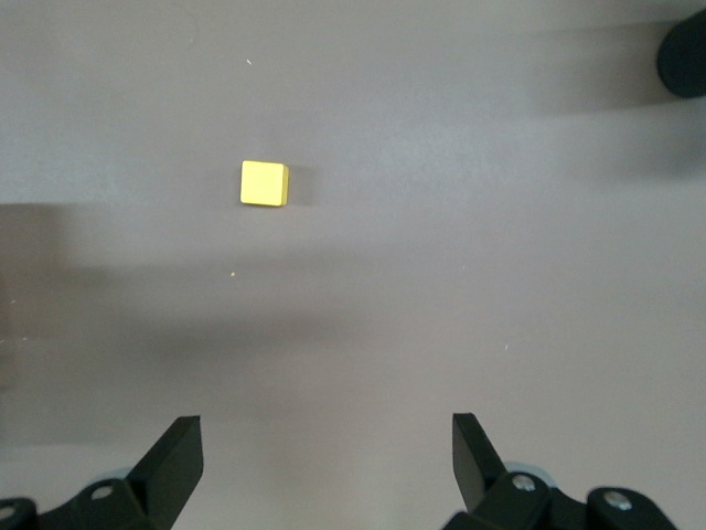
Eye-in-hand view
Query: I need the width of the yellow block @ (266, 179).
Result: 5.3 cm
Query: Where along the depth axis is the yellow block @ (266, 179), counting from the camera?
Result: 50.8 cm
